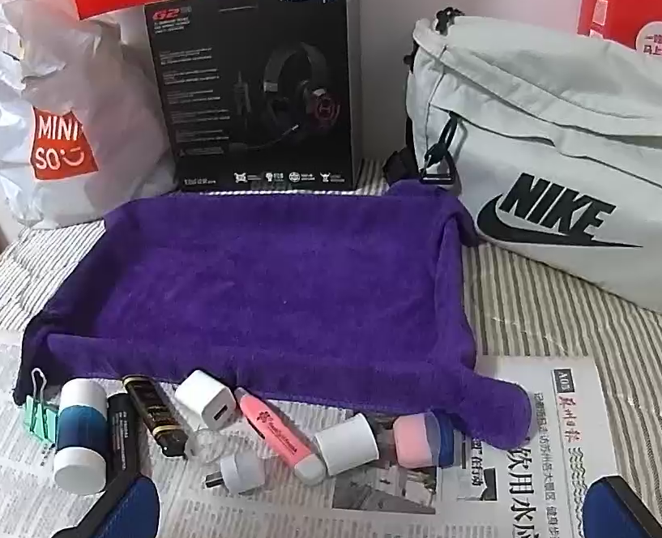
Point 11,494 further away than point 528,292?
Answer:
no
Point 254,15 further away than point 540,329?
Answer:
yes
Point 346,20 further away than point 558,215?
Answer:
yes
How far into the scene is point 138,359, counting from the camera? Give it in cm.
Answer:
about 33.3 centimeters
